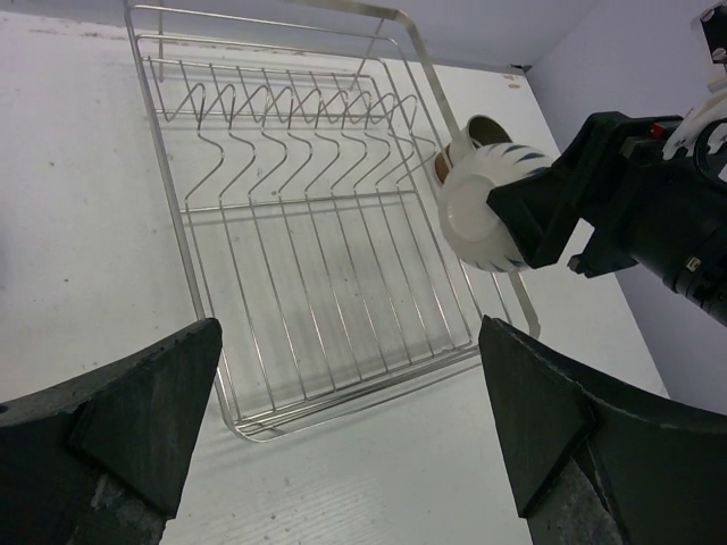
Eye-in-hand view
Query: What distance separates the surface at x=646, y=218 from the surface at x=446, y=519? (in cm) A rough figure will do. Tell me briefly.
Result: roughly 35 cm
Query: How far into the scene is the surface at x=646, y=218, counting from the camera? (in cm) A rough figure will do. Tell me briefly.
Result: Looks like 24 cm.
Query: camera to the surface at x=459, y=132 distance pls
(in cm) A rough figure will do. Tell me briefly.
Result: About 50 cm.
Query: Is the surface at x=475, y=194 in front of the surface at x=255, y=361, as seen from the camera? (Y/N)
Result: Y
